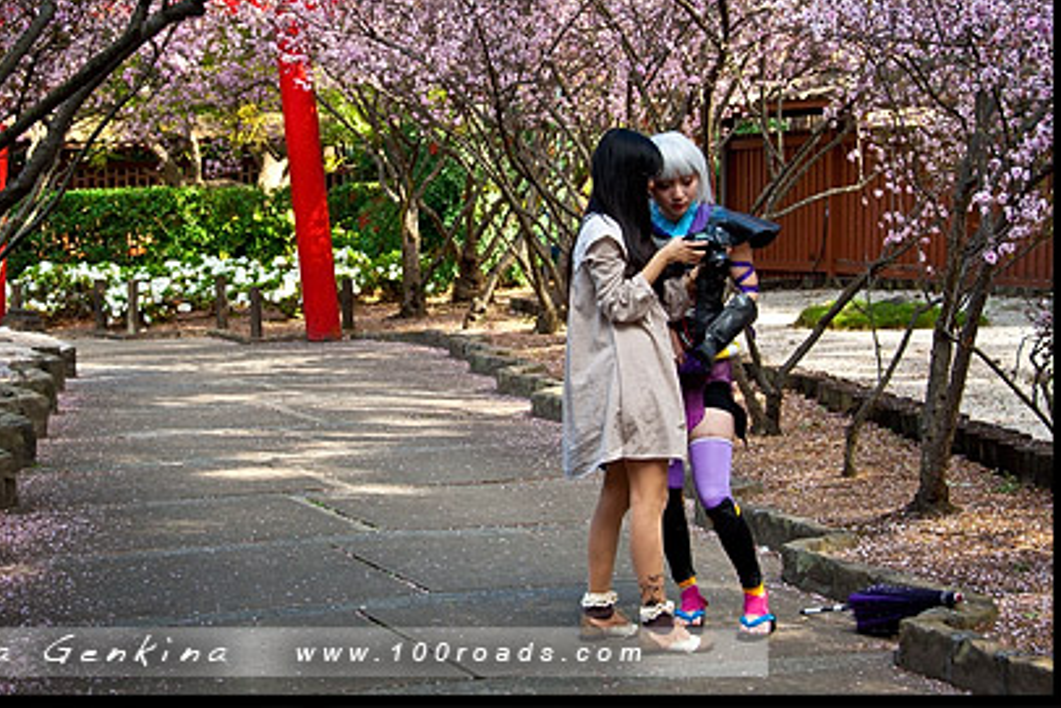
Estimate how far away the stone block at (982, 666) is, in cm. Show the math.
Edge pixels: (949, 671), (1008, 672)
Actual size ≈ 16.4 cm
Size in pixels = √((1008 − 949)² + (672 − 671)²) = 59 px
Focal length ≈ 1750 px
Depth = focal length × actual size ÷ size in pixels = 1750 × 16.4 ÷ 59 = 486.4 cm
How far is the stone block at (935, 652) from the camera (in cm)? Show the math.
Edge pixels: (901, 625), (961, 648)
Actual size ≈ 18.8 cm
Size in pixels = √((961 − 901)² + (648 − 625)²) = 64 px
Depth = focal length × actual size ÷ size in pixels = 1750 × 18.8 ÷ 64 = 514.1 cm
